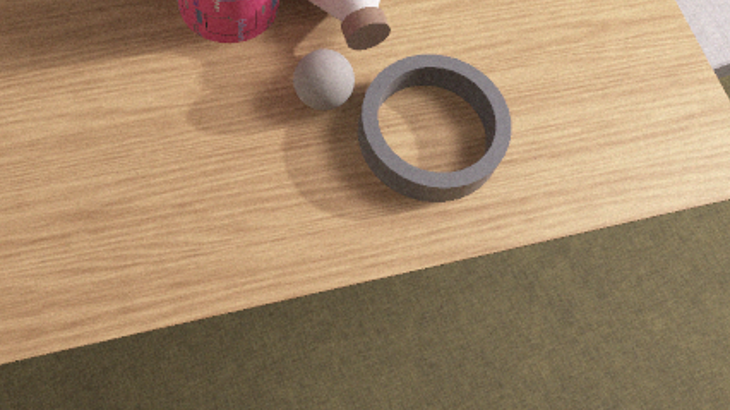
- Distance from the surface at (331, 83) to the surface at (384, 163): 6.0 cm
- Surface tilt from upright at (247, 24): 1 degree
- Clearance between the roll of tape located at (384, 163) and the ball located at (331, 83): 0.9 cm
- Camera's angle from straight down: 23 degrees
